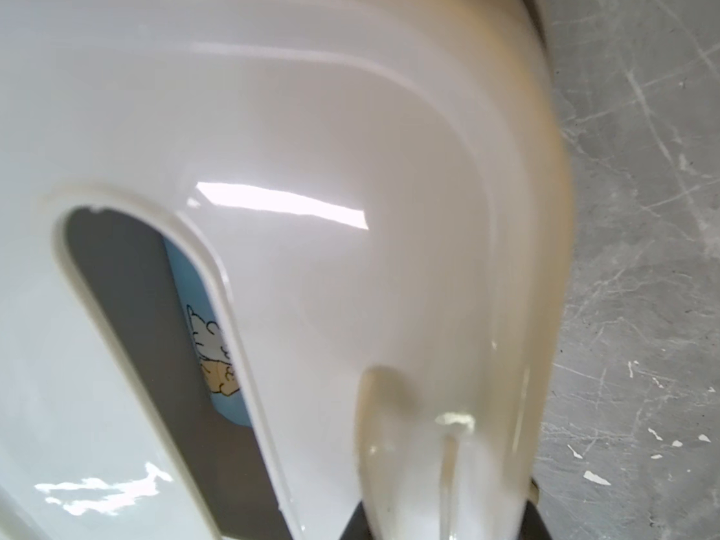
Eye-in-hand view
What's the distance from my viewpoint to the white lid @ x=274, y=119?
Roughly 5.7 cm

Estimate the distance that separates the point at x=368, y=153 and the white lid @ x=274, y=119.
Roughly 1.2 cm

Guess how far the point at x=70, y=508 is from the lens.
Roughly 12.5 cm

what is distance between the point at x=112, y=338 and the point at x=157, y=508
Roughly 5.2 cm

